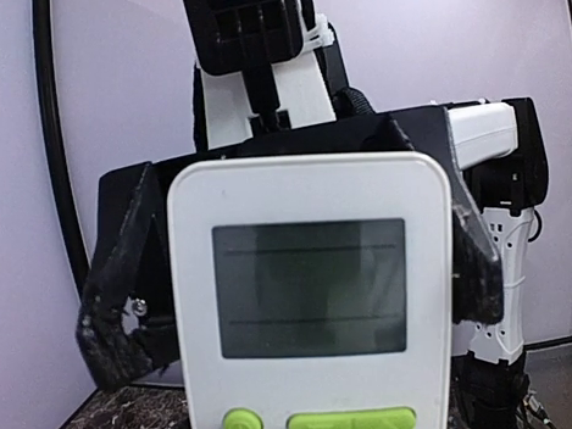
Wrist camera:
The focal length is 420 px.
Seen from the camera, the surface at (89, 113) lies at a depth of 76.6 cm.
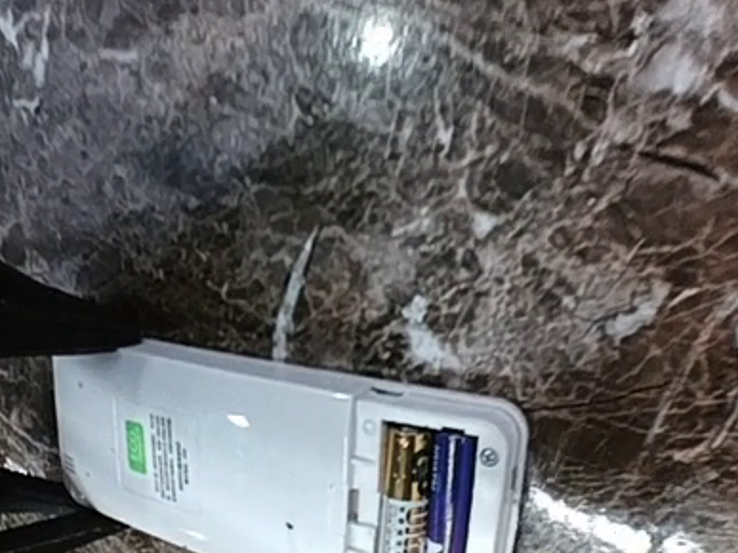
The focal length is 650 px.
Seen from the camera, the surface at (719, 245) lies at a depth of 11.7 cm.
